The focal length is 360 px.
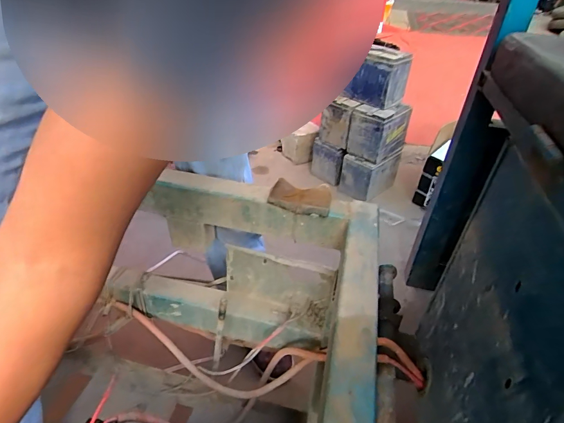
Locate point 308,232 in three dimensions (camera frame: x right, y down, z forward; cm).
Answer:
(3.7, 2.9, 50.0)

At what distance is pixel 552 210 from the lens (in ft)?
0.797

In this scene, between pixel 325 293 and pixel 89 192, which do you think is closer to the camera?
pixel 89 192

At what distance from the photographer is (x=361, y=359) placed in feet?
1.013

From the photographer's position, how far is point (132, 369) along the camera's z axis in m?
0.596

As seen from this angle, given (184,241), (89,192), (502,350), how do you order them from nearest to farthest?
(89,192) → (502,350) → (184,241)

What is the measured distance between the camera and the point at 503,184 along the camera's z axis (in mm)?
336

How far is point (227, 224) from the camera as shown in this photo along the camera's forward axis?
1.718 ft

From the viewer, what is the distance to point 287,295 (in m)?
0.538

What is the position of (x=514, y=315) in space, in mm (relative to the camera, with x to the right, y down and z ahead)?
(172, 77, 266)

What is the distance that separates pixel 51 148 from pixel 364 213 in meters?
0.385

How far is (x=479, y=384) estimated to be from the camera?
302mm

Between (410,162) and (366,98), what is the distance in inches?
30.86

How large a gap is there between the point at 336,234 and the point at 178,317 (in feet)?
0.944

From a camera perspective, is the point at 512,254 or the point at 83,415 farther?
the point at 83,415

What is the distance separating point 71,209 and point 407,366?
0.417 m

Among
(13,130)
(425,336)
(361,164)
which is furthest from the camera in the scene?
(361,164)

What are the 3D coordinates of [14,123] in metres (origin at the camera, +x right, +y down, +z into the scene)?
(-0.251, -0.082, 0.338)

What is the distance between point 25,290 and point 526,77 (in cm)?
41.4

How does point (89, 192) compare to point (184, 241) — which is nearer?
point (89, 192)

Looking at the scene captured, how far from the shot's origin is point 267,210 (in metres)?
0.499

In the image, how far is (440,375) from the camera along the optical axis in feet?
1.259

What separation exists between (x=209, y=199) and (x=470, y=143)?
1.285 ft
